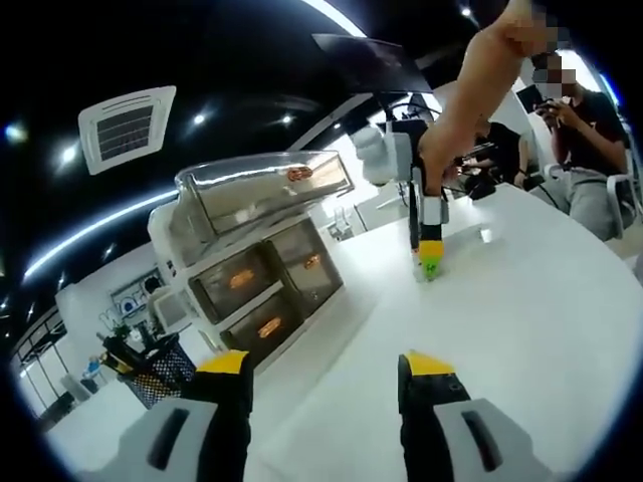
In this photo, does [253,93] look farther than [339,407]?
Yes

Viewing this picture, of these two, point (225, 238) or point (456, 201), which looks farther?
point (456, 201)

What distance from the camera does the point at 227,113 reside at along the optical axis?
2267 mm

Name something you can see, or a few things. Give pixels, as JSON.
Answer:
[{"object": "black mesh cup", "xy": [157, 375]}]

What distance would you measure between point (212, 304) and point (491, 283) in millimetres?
298

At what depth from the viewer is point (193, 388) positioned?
6.3cm

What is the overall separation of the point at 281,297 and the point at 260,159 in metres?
0.18

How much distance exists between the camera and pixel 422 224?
0.23m

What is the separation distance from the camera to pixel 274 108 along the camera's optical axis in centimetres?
276.2

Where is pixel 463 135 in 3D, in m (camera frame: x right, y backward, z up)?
(0.157, -0.176, 0.135)

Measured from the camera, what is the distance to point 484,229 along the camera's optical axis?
28.2 cm

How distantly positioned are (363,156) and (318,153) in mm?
55

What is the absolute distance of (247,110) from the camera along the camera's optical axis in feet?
8.09

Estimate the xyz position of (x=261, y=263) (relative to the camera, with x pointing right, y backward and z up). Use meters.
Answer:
(-0.084, -0.270, -0.014)

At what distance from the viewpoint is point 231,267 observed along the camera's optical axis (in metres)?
0.24

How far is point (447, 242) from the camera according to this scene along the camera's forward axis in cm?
32.4

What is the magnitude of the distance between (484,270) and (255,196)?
245 millimetres

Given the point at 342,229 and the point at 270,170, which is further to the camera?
the point at 342,229
